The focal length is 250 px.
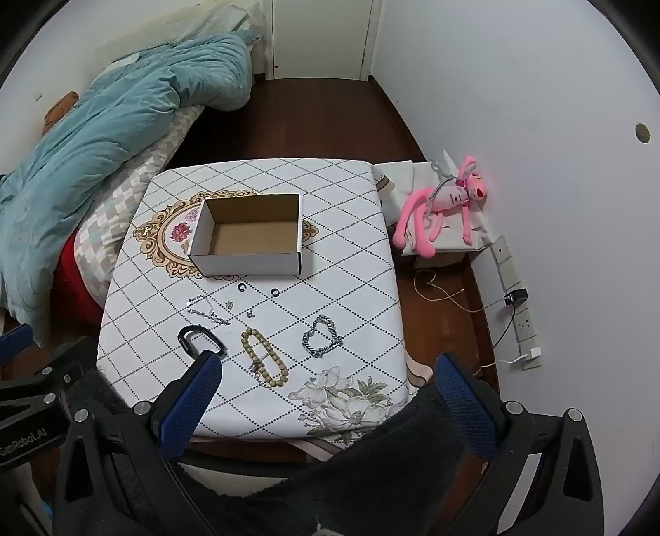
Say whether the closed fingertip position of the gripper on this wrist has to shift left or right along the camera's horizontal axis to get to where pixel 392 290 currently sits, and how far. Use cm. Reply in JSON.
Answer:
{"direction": "right", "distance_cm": 10.9}

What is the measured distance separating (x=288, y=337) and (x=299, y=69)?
2392mm

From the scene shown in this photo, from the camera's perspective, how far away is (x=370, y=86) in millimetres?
1806

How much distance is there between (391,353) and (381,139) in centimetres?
142.3

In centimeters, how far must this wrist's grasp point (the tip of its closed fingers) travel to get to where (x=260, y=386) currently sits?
27.1

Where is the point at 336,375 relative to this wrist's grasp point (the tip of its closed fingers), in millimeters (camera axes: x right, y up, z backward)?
(11, -108, -236)

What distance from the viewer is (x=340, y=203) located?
1.673ft

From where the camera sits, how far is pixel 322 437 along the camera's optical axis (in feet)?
1.160

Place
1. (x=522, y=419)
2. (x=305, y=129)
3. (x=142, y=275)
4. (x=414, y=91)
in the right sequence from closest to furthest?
1. (x=522, y=419)
2. (x=142, y=275)
3. (x=414, y=91)
4. (x=305, y=129)

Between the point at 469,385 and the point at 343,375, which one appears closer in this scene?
the point at 469,385

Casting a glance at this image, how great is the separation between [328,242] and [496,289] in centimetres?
66.5

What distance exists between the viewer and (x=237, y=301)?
0.403 m

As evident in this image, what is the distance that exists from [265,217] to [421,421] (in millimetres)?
437

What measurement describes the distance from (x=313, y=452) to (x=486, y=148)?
1027 mm

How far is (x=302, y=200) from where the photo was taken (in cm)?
41.2

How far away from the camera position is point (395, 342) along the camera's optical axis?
1.280 ft

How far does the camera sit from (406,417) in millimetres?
311

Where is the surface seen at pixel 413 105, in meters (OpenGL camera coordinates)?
(0.505, 1.029, -1.183)

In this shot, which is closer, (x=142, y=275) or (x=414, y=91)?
(x=142, y=275)

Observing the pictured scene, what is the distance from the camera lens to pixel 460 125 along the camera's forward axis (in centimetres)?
81.6

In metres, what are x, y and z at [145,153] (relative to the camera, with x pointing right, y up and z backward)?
(-0.546, 0.379, -0.543)

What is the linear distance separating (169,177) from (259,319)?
462mm

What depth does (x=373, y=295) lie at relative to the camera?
1.396 feet

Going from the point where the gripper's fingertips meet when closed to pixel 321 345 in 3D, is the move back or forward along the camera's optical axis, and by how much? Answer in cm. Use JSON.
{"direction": "forward", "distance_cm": 25.4}

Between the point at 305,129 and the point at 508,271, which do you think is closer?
the point at 508,271

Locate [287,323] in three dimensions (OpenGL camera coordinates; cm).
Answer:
(-6.5, -6.9, -39.4)

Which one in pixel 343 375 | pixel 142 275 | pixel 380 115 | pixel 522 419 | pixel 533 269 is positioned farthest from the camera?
pixel 380 115
